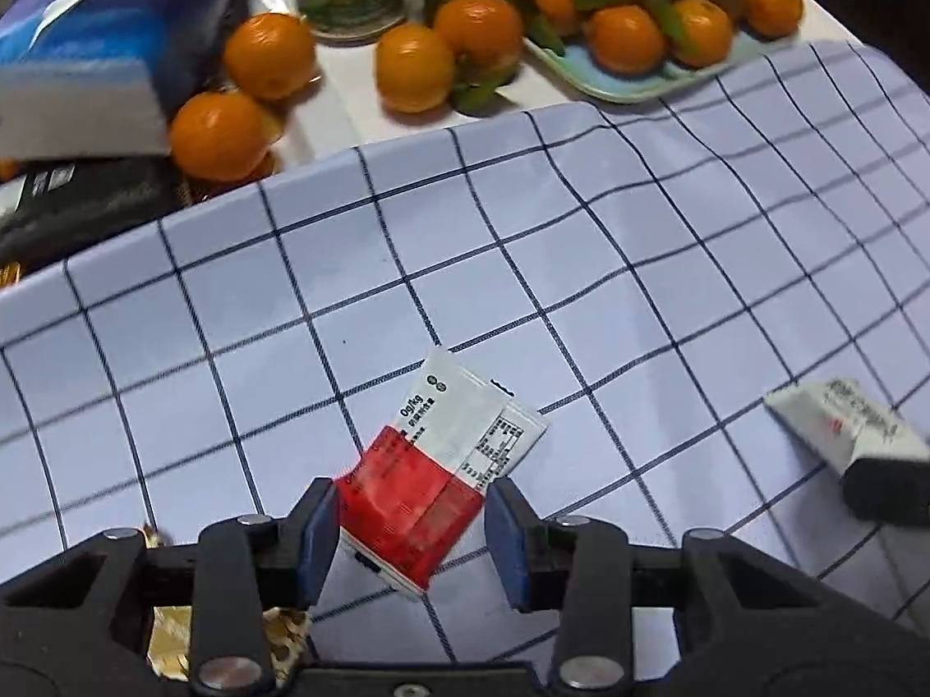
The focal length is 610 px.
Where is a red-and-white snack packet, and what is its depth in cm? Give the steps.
Pixel: (445, 472)
Edges: (362, 561), (494, 383)
Span in pixels = sqrt((494 - 362)^2 + (561 - 383)^2) = 222 px
Actual span ≈ 7.6 cm
Distance = focal length * actual span / span in pixels = 610 * 7.6 / 222 = 20.9 cm
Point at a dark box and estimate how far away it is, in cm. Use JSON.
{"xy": [63, 209], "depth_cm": 23.9}
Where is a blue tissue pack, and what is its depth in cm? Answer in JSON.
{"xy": [96, 53], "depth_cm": 19.9}
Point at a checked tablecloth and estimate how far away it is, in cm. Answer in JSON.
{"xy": [655, 242], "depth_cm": 23.8}
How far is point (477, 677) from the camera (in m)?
0.061
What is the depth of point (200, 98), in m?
0.227
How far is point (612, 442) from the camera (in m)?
0.206
